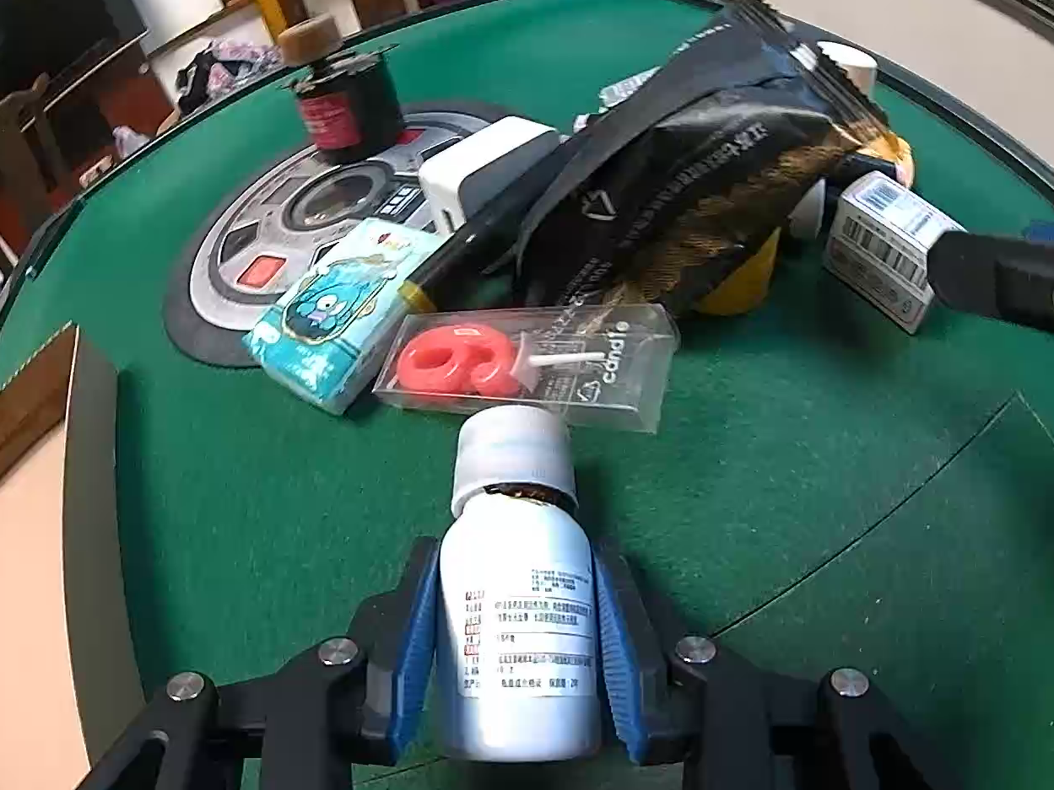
**Compared with the spot now at the image centre, does the blue tissue pack slip out of the picture earlier or later when the camera turns right? Return JSON.**
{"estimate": "earlier"}

**Sweeping a vertical line from the image's left edge toward its right, would it reach the white labelled bottle at <519, 634> before the blue tissue pack? Return JSON.**
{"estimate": "no"}

**Cutting a taut straight cable from the camera to each object, which object, the white labelled bottle at <519, 634> or the blue tissue pack, gets the longer cable? Return JSON.**
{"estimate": "the blue tissue pack"}

